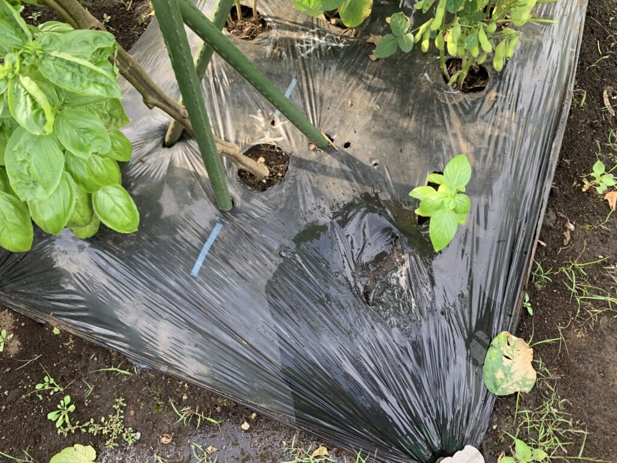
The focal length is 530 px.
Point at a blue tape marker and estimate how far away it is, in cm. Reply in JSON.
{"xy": [206, 249], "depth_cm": 74.5}
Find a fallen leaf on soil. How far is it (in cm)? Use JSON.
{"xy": [508, 365], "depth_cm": 73.0}
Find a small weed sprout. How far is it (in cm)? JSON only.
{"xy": [444, 201], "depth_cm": 65.8}
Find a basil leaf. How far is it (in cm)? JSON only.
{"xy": [78, 75], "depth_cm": 44.2}
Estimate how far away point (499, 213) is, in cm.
75.8
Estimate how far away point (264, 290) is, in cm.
73.1
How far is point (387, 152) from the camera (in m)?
0.784
